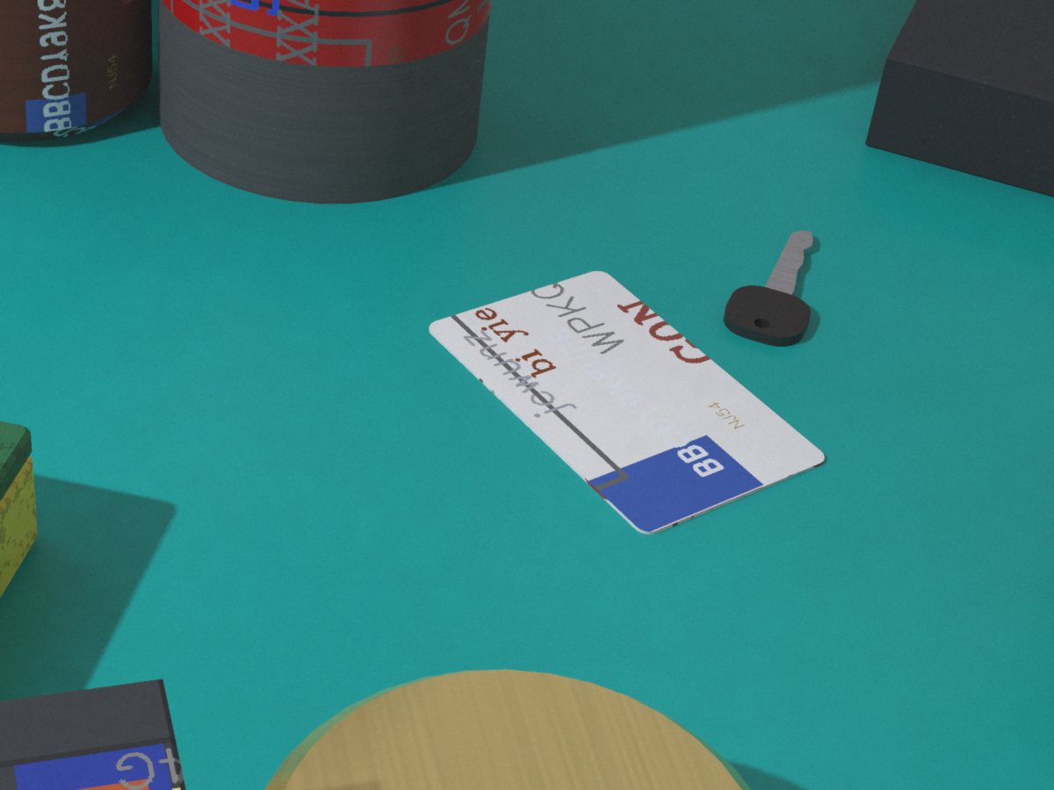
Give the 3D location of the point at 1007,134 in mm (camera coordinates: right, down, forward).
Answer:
(135, -73, 534)

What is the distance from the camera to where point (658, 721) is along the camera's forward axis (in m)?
0.315

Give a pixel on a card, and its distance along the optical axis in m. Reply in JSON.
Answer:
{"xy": [626, 400], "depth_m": 0.441}

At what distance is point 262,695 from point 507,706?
6.4 centimetres

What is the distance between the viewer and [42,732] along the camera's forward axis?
0.258m

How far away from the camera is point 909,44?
0.541 m

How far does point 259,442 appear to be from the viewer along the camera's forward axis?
41.6 centimetres

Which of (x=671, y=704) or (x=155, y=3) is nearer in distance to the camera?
(x=671, y=704)

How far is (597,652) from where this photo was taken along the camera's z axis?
0.376m

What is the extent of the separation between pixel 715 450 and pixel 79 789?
0.687ft

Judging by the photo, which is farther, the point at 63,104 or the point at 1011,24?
the point at 1011,24

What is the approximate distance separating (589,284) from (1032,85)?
0.147 meters

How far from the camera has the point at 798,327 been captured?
1.538 feet

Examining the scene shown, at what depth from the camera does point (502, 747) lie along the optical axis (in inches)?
12.08

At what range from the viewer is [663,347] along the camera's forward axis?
46.0 cm

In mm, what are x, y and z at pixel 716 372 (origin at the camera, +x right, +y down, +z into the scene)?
(45, -5, 454)

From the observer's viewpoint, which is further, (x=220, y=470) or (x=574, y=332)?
(x=574, y=332)

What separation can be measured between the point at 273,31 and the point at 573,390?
117 mm
